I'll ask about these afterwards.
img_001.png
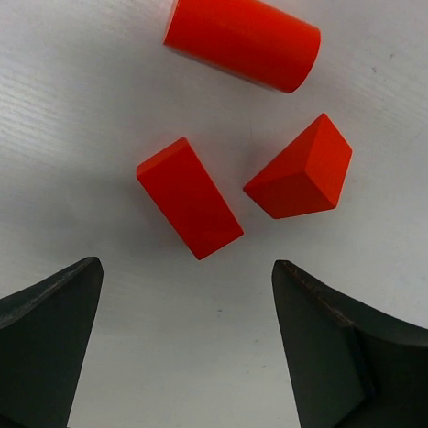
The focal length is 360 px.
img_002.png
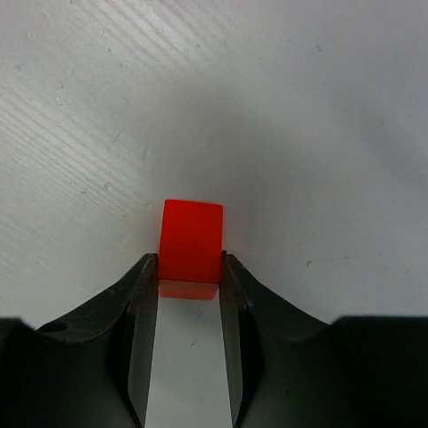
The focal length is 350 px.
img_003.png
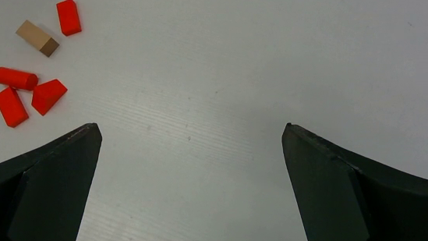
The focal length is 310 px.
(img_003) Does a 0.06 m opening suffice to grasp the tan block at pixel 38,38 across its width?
yes
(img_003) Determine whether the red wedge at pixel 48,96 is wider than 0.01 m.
yes
